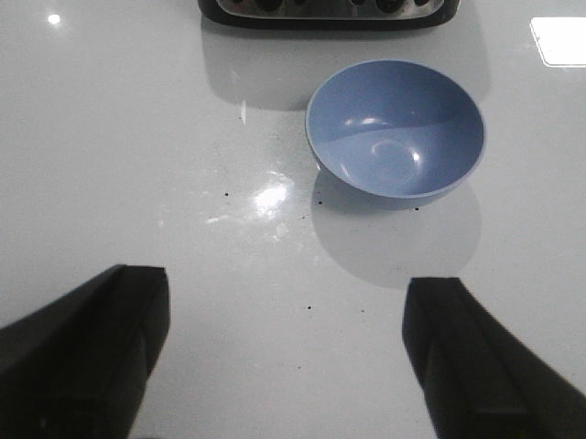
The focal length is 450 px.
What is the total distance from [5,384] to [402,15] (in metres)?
0.448

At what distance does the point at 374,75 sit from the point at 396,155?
0.230 feet

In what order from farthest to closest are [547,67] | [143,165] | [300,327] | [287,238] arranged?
[547,67] > [143,165] > [287,238] > [300,327]

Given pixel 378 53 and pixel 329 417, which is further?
pixel 378 53

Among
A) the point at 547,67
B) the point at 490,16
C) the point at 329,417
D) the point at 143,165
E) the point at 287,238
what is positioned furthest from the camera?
the point at 490,16

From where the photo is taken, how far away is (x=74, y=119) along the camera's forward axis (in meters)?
0.419

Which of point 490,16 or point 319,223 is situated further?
point 490,16

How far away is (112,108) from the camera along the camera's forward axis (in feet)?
1.397

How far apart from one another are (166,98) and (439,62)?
0.888 feet

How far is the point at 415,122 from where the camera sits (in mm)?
394

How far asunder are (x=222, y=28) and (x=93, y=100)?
0.153m

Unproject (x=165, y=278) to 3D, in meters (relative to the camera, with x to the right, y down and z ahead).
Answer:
(-0.029, 0.018, 0.102)

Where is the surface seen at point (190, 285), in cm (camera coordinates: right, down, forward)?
(-7.7, 6.4, 33.5)

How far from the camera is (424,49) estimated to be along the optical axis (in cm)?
46.1

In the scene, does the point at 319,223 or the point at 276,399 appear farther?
the point at 319,223

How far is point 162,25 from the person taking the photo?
0.486 metres

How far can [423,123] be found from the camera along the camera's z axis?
0.390m

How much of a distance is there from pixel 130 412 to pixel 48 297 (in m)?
0.293

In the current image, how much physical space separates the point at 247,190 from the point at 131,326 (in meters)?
0.295

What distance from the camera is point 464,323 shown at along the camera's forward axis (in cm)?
8.8

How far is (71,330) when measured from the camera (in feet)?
0.260

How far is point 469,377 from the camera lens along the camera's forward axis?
76 millimetres

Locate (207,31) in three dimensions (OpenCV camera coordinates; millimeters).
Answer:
(-92, -178, 480)
